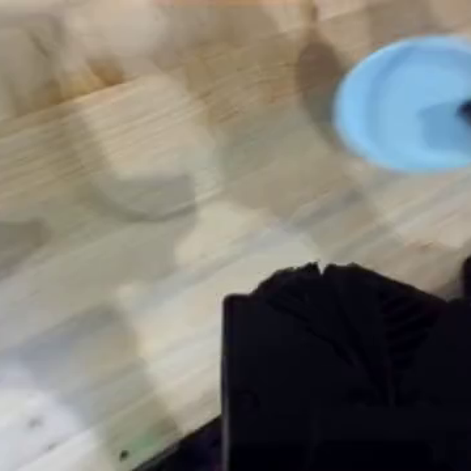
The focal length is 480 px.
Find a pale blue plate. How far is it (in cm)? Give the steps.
Pixel: (403, 126)
Edges: (394, 169), (453, 37)
Size in pixels = √((453 - 394)² + (169 - 37)²) = 145 px
Real size ≈ 10.1 cm
Depth = focal length × real size / size in pixels = 480 × 10.1 / 145 = 33.4 cm
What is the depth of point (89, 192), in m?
0.317
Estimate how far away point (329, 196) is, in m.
0.421
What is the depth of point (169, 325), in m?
0.375
